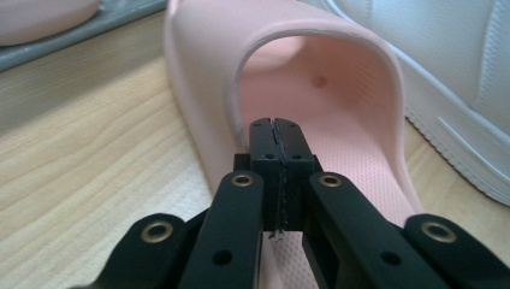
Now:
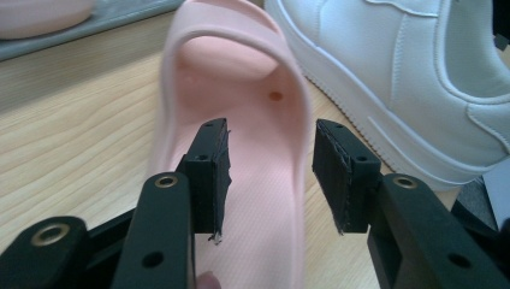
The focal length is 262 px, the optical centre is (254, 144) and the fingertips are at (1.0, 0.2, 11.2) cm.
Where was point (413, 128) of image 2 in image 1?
[509, 133]
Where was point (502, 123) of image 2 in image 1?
out of view
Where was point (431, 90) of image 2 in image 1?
out of view
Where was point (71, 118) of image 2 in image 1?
[79, 137]
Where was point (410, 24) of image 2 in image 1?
out of view
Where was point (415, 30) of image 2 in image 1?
out of view
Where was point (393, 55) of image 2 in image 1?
[484, 42]
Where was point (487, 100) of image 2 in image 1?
out of view
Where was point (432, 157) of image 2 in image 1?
out of view
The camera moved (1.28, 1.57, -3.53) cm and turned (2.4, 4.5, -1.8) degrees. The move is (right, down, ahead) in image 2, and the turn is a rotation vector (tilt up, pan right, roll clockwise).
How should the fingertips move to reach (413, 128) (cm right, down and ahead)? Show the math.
Match in image 1: (509, 133)
Lens distortion: small
With the camera's turn undone = (509, 133) rotated by (-2.4, -4.5, 1.8) degrees = (472, 152)
Shift in x = 472 - 413 = 59 px
Pixels from centre = 472 - 254 = 218 px
Depth = (focal length × move right - pixels from centre × move ahead) / shift = (262 × 1.28 - 218 × (-3.53)) / 59 = (335.36 - (-769.54)) / 59 = 1104.9 / 59 = 18.7 cm
Right of the camera = (x - centre x) × depth / focal length = (413 - 254) × 18.7 / 262 = 11.3 cm
Down from the camera = (y - centre y) × depth / focal length = (128 - 144) × 18.7 / 262 = -1.1 cm
Offset = (right, down, depth) - fingertips = (11.3, -1.1, 18.7) - (1.0, 0.2, 11.2) = (10.3, -1.3, 7.5) cm
Between the fingers? no
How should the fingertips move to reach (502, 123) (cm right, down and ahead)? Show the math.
Match in image 1: out of view, so can't triangulate
Depth by eye ≈ 15.4 cm
Right of the camera = (x - centre x) × depth / focal length = (502 - 254) × 15.4 / 262 = 14.6 cm
Down from the camera = (y - centre y) × depth / focal length = (123 - 144) × 15.4 / 262 = -1.2 cm
Offset = (right, down, depth) - fingertips = (14.6, -1.2, 15.4) - (1.0, 0.2, 11.2) = (13.6, -1.4, 4.2) cm
Between the fingers? no
